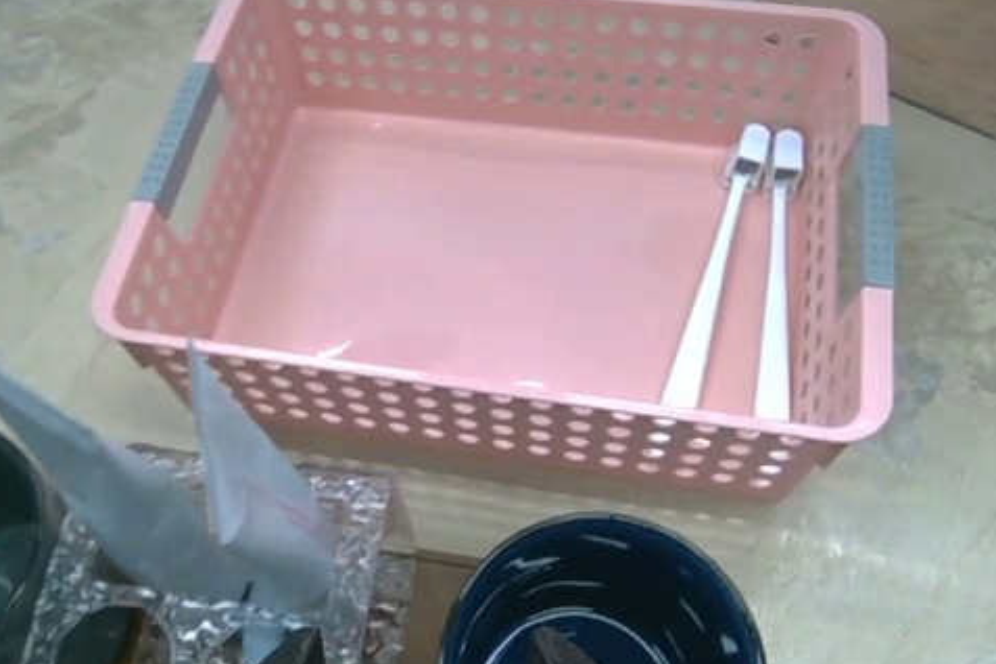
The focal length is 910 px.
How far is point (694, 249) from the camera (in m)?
0.437
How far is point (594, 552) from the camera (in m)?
0.279
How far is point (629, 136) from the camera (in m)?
0.469
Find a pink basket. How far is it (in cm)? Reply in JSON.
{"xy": [481, 429], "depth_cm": 36.5}
